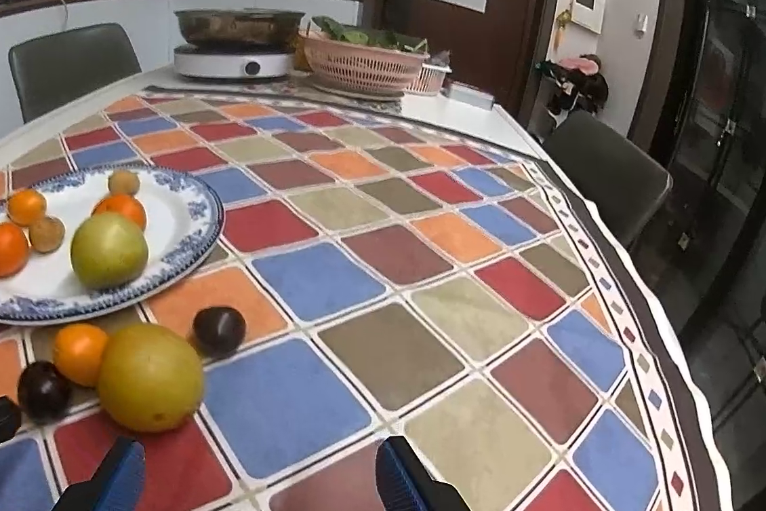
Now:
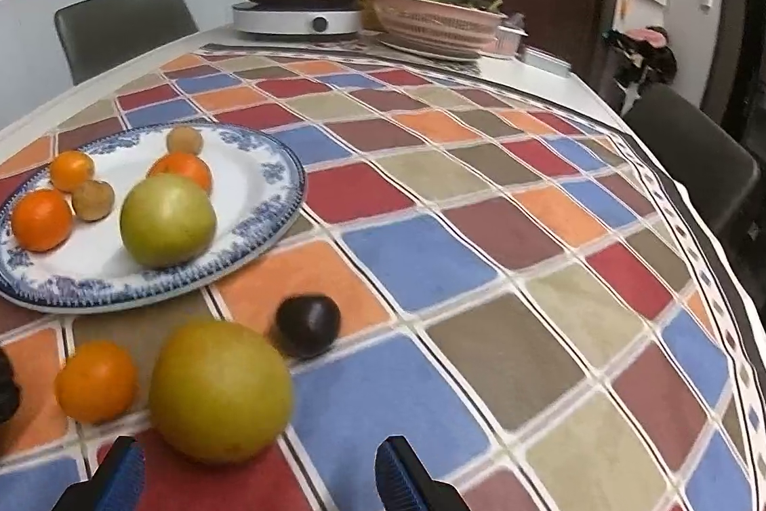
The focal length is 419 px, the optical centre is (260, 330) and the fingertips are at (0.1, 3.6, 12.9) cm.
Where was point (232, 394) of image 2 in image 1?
[157, 375]
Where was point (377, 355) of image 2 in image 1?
[275, 355]
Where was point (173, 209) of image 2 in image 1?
[113, 242]
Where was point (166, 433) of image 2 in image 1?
[109, 410]
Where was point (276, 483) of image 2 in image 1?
[193, 447]
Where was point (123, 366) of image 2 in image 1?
[73, 363]
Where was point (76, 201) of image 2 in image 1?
[32, 235]
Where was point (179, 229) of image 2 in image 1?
[118, 258]
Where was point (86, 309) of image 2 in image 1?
[42, 322]
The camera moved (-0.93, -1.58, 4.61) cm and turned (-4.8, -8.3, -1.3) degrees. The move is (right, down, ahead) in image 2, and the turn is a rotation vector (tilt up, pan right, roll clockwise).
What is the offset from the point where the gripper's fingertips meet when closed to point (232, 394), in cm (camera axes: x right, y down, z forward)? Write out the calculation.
In image 1: (157, 375)
Lens distortion: small
Corrected for the turn = (157, 375) rotated by (4.8, 8.3, 1.3) degrees = (219, 337)
Shift in y = 337 - 394 = -57 px
Pixels from centre = 337 - 330 = 7 px
Depth = (focal length × move down - pixels from centre × move ahead) / shift = (419 × (-1.58) - 7 × 4.61) / (-57) = (-662.02 - 32.27) / (-57) = -694.29 / (-57) = 12.2 cm
Right of the camera = (x - centre x) × depth / focal length = (232 - 260) × 12.2 / 419 = -0.8 cm
Down from the camera = (y - centre y) × depth / focal length = (394 - 330) × 12.2 / 419 = 1.9 cm
From the fingertips = (right, down, depth) - fingertips = (-0.8, 1.9, 12.2) - (0.1, 3.6, 12.9) = (-0.9, -1.7, -0.7) cm
Is that point where the fingertips would close? no
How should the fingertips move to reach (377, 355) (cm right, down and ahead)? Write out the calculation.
In image 1: (275, 355)
Lens distortion: small
Corrected for the turn = (275, 355) rotated by (4.8, 8.3, 1.3) degrees = (336, 321)
Shift in x = 336 - 377 = -41 px
Pixels from centre = 336 - 260 = 76 px
Depth = (focal length × move right - pixels from centre × move ahead) / shift = (419 × (-0.93) - 76 × 4.61) / (-41) = (-389.67 - 350.36) / (-41) = -740.03 / (-41) = 18.0 cm
Right of the camera = (x - centre x) × depth / focal length = (377 - 260) × 18.0 / 419 = 5.0 cm
Down from the camera = (y - centre y) × depth / focal length = (355 - 330) × 18.0 / 419 = 1.1 cm
From the fingertips = (right, down, depth) - fingertips = (5.0, 1.1, 18.0) - (0.1, 3.6, 12.9) = (4.9, -2.5, 5.1) cm
Is that point where the fingertips would close? no
